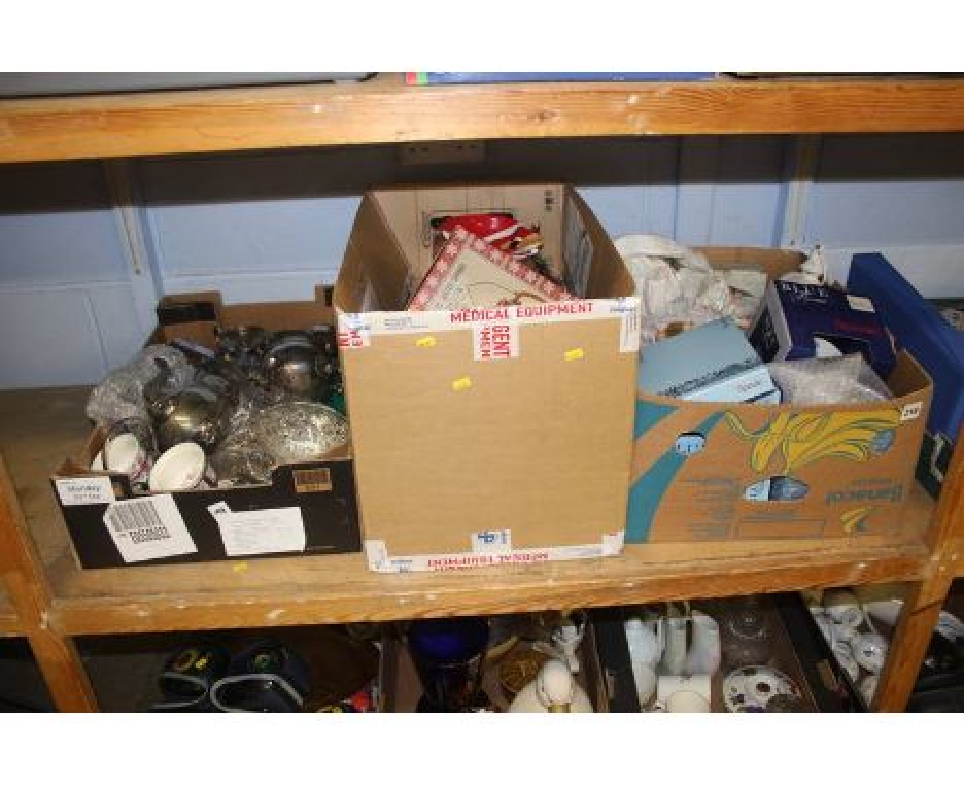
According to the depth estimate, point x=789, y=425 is 1.5 metres from the camera.
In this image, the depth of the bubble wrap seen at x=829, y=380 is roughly 1.6 metres.
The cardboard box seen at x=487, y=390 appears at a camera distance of 1.5 metres.
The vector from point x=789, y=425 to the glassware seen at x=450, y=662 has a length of 0.8 metres.
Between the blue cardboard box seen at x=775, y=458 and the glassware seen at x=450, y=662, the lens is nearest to the blue cardboard box.
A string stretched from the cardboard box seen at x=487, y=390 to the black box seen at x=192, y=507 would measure 0.4 metres.
